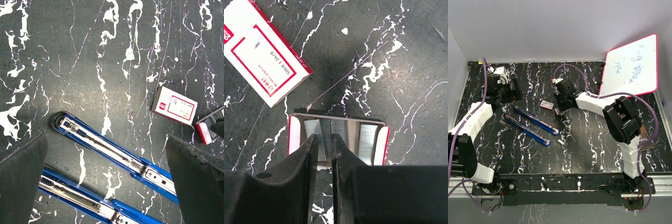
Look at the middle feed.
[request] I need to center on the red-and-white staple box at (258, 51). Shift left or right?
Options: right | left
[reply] left
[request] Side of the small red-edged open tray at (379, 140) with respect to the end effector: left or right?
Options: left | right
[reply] right
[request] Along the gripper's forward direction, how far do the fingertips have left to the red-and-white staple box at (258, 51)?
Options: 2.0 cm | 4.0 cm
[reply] 4.0 cm
